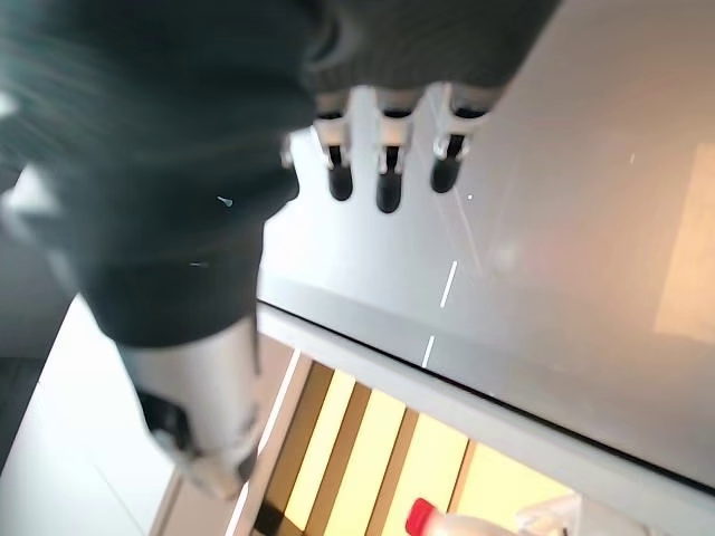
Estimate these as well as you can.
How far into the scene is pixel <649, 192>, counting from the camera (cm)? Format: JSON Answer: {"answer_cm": 27.1}
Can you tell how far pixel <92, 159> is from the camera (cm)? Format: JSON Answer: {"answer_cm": 5.2}
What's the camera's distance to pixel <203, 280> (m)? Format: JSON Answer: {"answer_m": 0.065}
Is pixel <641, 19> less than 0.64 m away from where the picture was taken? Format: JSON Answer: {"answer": true}
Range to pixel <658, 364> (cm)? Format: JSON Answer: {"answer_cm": 23.3}
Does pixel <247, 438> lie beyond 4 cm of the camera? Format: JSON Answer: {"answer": true}
